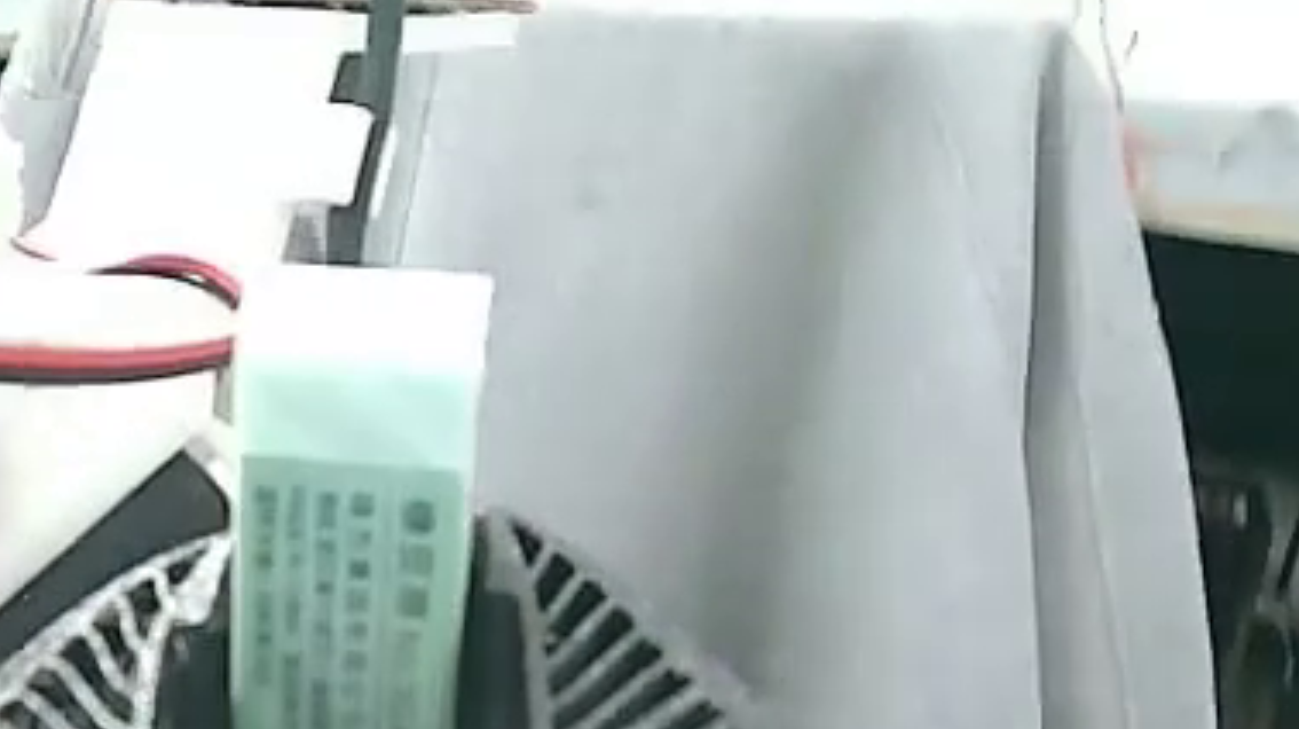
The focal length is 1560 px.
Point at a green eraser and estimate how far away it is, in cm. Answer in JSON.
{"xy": [352, 665], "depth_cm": 12.2}
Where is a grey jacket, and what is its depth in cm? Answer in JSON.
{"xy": [809, 424], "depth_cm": 60.0}
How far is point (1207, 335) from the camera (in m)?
1.596
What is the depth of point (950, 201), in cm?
57.5
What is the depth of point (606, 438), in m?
0.622
